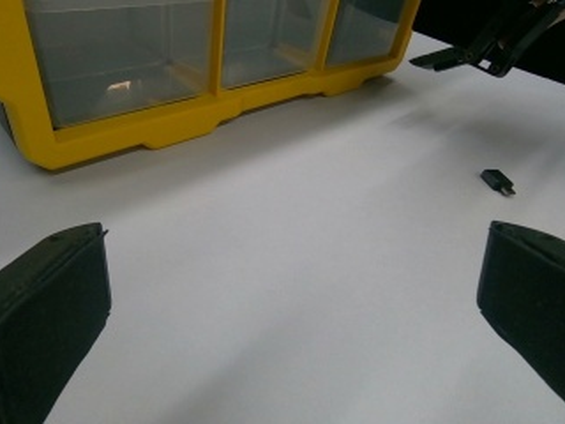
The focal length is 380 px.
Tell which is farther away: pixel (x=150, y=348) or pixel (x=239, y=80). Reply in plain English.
Pixel (x=239, y=80) is further away.

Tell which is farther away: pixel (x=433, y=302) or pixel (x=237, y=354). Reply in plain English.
Pixel (x=433, y=302) is further away.

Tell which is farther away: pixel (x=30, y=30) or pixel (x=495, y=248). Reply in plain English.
Pixel (x=30, y=30) is further away.

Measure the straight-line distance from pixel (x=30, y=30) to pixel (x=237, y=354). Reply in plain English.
Estimated: 0.178 m.

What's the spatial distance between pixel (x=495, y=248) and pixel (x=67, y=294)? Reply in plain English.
Around 0.092 m.

